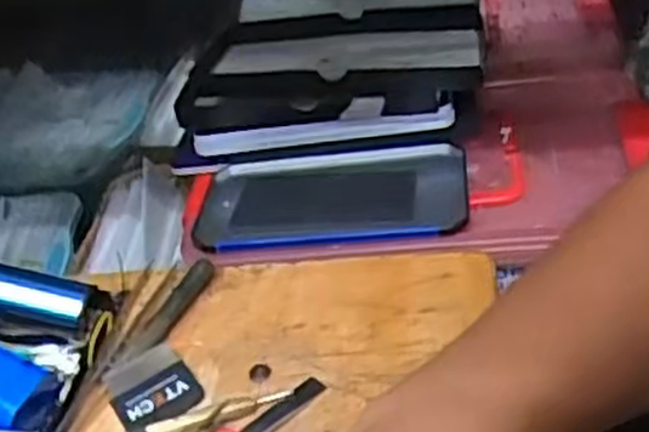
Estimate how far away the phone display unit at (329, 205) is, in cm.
57.9
